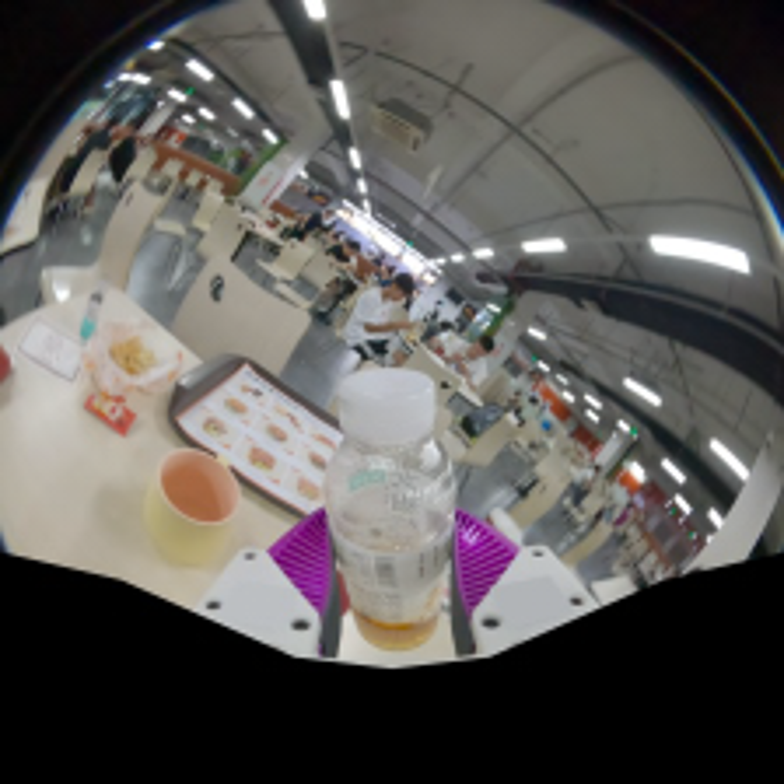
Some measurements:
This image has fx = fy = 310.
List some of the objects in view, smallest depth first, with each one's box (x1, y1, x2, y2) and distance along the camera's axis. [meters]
yellow cup: [144, 448, 242, 567]; 0.259 m
brown serving tray: [168, 354, 340, 518]; 0.418 m
white chair: [490, 508, 522, 546]; 0.523 m
white chair: [172, 256, 308, 374]; 0.700 m
white chair: [441, 416, 522, 486]; 2.067 m
white chair: [192, 189, 224, 234]; 2.462 m
white chair: [256, 242, 315, 280]; 3.320 m
white chair: [273, 252, 336, 308]; 3.732 m
white chair: [182, 168, 203, 200]; 4.247 m

